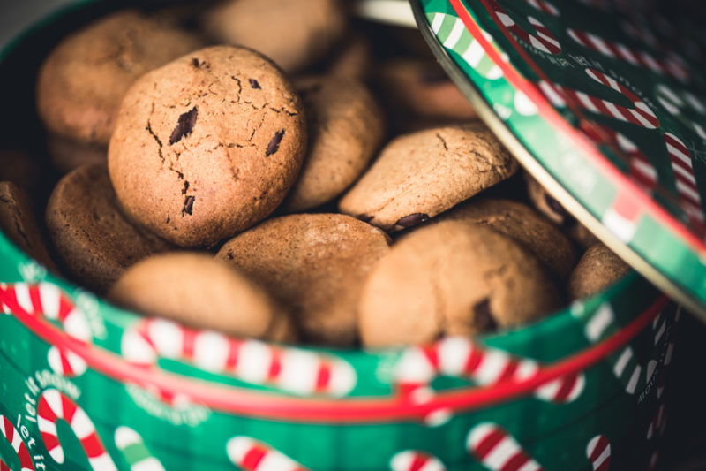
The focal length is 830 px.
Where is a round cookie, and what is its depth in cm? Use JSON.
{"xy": [206, 145], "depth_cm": 21.2}
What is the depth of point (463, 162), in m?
0.218
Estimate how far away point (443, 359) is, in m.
0.153
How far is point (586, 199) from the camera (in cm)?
17.4
